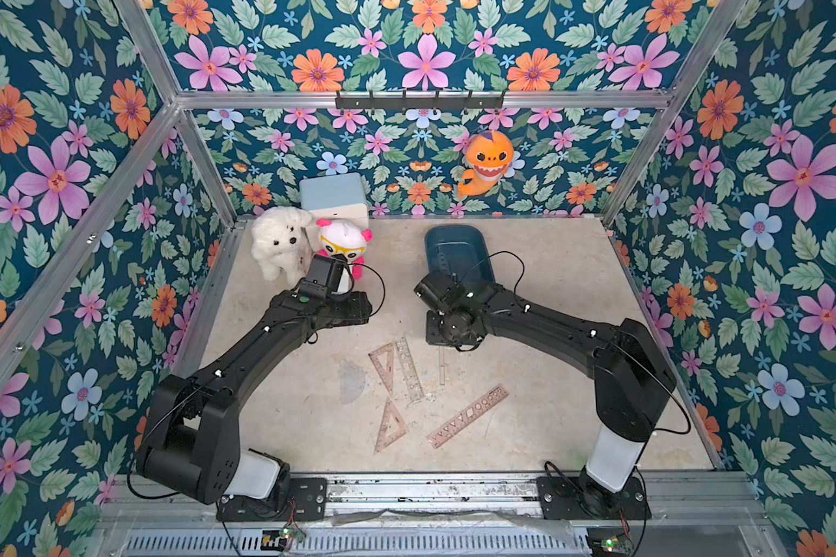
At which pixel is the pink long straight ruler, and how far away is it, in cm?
(484, 404), 87.2 cm
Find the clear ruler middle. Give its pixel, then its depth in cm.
(412, 383), 90.1 cm
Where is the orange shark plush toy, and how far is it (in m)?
(488, 155), 0.984 m
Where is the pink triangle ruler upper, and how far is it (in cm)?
(391, 347), 95.3 cm
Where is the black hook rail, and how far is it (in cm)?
(464, 101), 93.4 cm
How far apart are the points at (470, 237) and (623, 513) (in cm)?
68.4
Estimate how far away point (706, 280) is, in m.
0.886
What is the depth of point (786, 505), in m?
0.705
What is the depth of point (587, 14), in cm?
82.2
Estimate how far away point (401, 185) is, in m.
1.176
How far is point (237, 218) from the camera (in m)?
1.264
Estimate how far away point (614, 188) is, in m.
1.186
